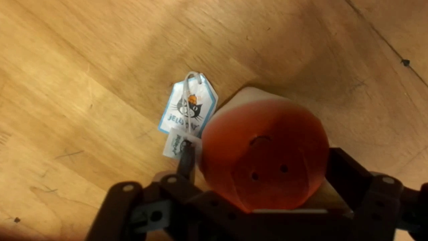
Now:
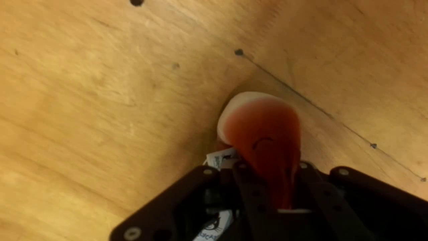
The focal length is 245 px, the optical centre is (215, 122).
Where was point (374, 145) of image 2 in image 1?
[406, 62]
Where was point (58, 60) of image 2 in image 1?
out of view
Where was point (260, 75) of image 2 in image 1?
out of view
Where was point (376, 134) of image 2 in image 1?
[413, 48]
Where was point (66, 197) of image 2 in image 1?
[52, 51]
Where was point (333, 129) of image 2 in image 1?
[359, 30]
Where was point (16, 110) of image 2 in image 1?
out of view
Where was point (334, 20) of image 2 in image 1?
out of view
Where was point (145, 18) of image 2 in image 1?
out of view
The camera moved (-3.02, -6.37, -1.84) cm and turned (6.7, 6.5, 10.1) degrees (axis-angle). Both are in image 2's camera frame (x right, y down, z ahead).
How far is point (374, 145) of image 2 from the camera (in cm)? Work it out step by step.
Same point in image 1: (406, 62)
Lens distortion: small
Corrected for the turn = (406, 62) rotated by (-6.7, -6.5, -10.1) degrees = (351, 68)
Shift in y = 68 - 145 = -77 px
Pixels from centre = 68 - 122 = -54 px
Depth = (focal length * move down - pixels from centre * move ahead) / shift = (245 * (-6.37) - (-54) * (-1.84)) / (-77) = (-1560.65 - 99.36) / (-77) = -1660.01 / (-77) = 21.6 cm
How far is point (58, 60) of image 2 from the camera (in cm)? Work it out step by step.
Same point in image 1: out of view, so can't triangulate
Depth by eye ≈ 16.4 cm
